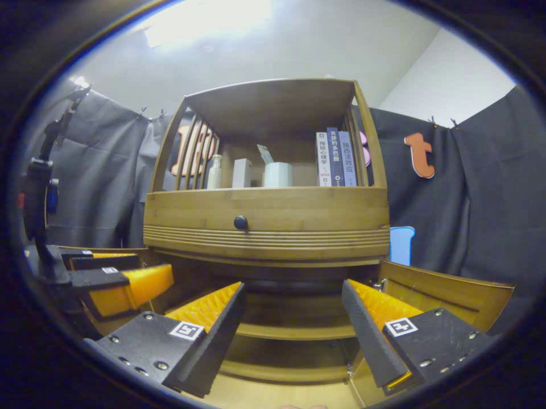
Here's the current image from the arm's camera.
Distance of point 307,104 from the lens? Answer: About 53.6 centimeters from the camera.
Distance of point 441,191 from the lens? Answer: About 61.5 centimeters from the camera.
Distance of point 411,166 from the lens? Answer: About 68.1 centimeters from the camera.
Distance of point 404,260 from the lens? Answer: About 61.8 centimeters from the camera.
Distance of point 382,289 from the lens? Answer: About 26.7 centimeters from the camera.
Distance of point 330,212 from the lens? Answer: About 31.7 centimeters from the camera.
